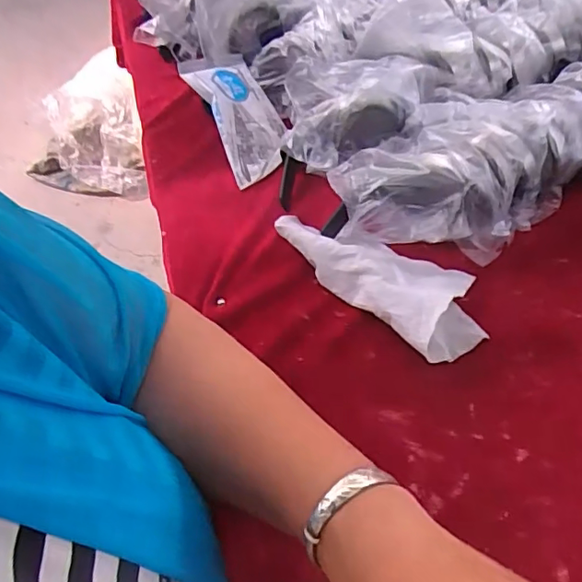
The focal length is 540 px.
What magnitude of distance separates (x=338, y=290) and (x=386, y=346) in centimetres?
6.1

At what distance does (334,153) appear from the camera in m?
0.50

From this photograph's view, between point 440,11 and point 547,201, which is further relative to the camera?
point 440,11

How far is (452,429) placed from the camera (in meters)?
0.34

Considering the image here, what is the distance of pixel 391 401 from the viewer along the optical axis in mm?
361

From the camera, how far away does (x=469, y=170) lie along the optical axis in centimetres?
40.0

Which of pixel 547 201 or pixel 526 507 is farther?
pixel 547 201

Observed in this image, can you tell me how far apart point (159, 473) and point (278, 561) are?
0.09 m

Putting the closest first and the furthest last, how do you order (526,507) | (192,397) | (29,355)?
1. (29,355)
2. (192,397)
3. (526,507)

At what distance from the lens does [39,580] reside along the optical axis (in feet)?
0.62

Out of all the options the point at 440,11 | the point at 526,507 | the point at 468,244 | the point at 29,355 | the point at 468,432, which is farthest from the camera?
the point at 440,11

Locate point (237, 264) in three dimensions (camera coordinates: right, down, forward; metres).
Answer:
(-0.045, -0.022, 0.452)

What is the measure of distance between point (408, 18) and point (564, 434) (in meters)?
0.41

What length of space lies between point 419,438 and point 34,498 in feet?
0.76

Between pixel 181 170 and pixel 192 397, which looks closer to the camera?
pixel 192 397

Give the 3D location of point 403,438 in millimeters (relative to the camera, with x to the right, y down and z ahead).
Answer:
(72, 94, 344)

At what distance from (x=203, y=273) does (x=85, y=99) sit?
4.775ft

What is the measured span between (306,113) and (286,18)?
17.5 centimetres

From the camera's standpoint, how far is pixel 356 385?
37.2 centimetres

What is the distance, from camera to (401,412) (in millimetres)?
356

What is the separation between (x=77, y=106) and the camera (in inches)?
66.88

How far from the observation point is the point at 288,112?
1.943 feet

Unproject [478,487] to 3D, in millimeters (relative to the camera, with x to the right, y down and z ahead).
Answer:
(111, 117, 320)
